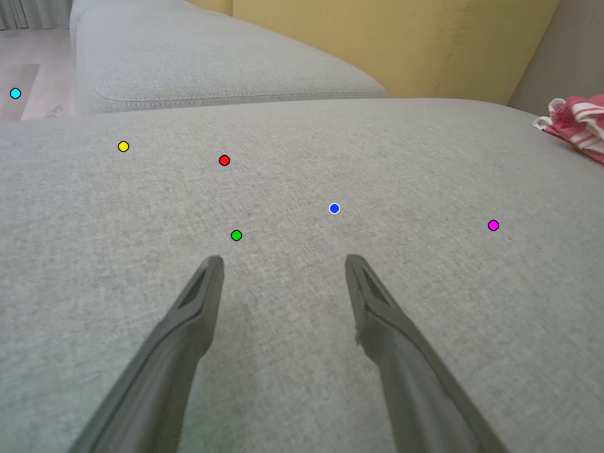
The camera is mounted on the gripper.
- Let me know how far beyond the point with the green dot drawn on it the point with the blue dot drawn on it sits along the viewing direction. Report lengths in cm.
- 2.6 centimeters
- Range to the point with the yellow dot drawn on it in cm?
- 18.9 centimeters
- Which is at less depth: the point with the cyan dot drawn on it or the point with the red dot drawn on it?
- the point with the red dot drawn on it
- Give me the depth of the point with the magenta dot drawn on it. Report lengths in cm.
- 17.3 centimeters
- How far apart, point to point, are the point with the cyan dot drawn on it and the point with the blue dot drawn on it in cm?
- 175.5 centimeters
